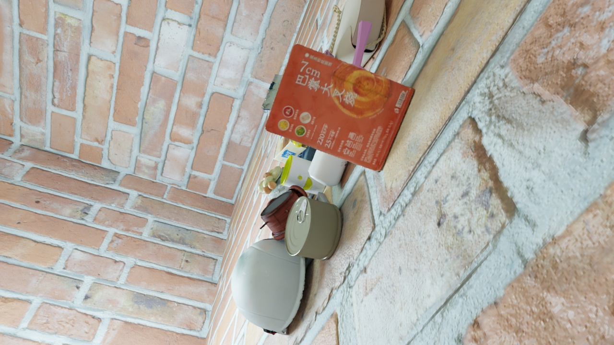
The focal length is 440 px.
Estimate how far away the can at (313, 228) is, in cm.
94.3
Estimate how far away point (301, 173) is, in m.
1.110
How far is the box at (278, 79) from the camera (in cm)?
105.4
